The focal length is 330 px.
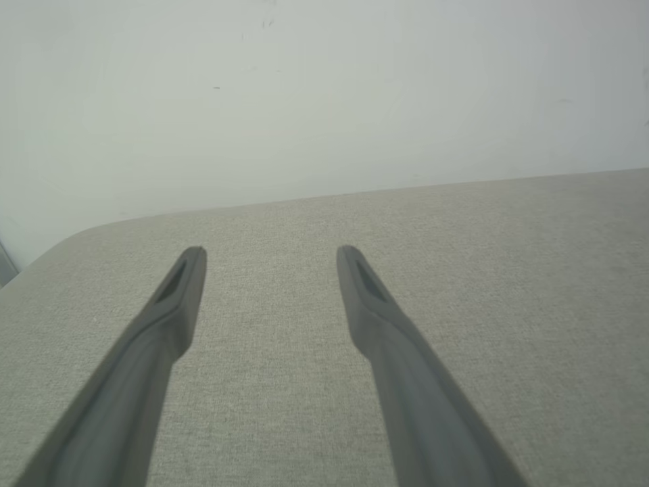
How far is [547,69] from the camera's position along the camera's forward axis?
0.617m

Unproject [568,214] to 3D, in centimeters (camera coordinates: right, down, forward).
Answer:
(27.1, -3.2, 38.9)

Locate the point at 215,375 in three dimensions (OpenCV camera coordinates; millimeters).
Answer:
(-78, 95, 233)

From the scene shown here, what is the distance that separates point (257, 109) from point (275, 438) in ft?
1.843

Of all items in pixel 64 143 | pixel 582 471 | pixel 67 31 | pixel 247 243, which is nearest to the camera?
pixel 582 471

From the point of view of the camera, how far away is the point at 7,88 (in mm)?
541

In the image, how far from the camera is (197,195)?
2.245 ft

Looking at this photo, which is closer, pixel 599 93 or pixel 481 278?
pixel 481 278

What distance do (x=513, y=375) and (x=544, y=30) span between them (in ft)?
2.080

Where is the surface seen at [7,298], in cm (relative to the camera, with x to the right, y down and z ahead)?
(-37.6, 6.7, 34.2)

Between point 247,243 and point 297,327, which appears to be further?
point 247,243

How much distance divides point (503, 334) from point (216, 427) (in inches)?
8.27

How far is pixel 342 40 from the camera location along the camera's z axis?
1.847 ft

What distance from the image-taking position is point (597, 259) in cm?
31.7

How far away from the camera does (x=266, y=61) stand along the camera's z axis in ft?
1.862

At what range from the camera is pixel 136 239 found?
42.7 centimetres

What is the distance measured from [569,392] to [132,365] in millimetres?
254

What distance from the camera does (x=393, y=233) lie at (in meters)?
0.377

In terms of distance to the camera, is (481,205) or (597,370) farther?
(481,205)

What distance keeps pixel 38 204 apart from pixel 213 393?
2.489 ft

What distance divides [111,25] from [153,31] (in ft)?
0.247

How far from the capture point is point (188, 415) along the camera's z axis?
0.209m

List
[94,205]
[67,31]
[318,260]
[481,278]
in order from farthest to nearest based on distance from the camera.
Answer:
[94,205] > [67,31] > [318,260] > [481,278]
